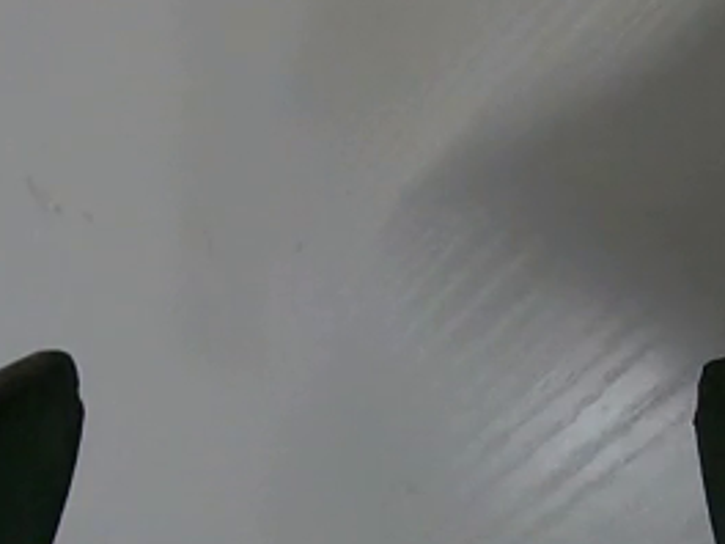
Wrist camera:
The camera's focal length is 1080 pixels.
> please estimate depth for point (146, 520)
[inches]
That's 9.7 in.
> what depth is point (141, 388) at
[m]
0.237 m, roughly.
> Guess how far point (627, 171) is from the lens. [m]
Roughly 0.152 m.
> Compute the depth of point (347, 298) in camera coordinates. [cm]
Estimated at 19.2 cm.
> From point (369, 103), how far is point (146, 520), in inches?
roughly 4.6 in
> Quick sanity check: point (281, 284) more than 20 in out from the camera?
No
